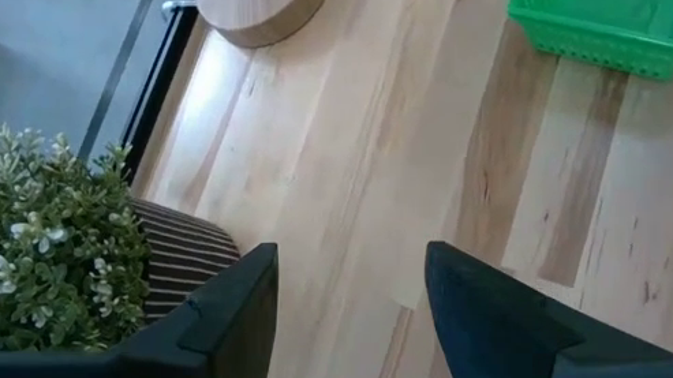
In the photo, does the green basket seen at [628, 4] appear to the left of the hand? No.
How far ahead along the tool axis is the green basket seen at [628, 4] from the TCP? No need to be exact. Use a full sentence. Moving straight along its axis, the tool tip reaches the level of the green basket seen at [628, 4] after 24 cm.
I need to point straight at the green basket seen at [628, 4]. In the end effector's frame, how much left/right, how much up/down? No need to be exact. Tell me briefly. Go 21 cm to the right and 7 cm up.
